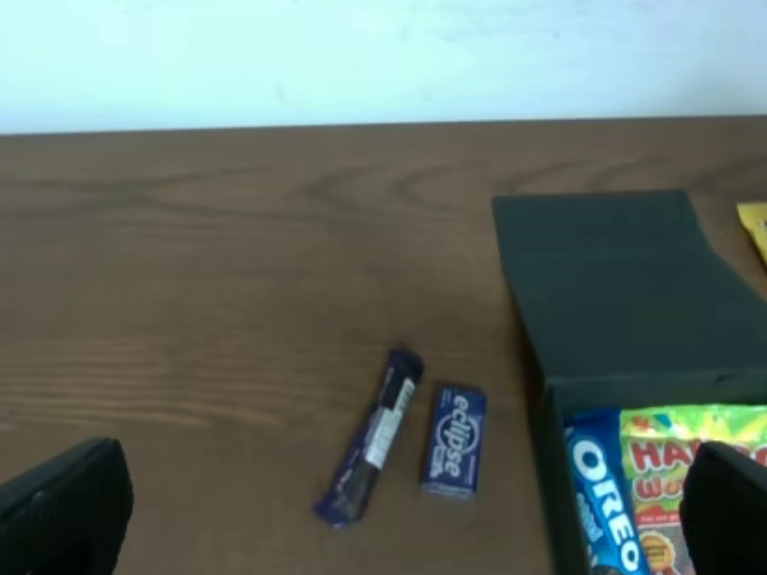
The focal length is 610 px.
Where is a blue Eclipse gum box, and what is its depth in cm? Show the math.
Pixel: (458, 426)
Edges: (447, 495), (465, 389)
Span in the image = sqrt((465 - 447)^2 + (495 - 389)^2) = 108 px
Physical span: about 8.0 cm
Depth = focal length * physical span / span in the image = 610 * 8.0 / 108 = 45.2 cm
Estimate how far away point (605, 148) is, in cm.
66.0
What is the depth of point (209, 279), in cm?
56.9
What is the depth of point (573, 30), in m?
0.638
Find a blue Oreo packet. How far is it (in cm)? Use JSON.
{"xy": [590, 428], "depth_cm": 43.6}
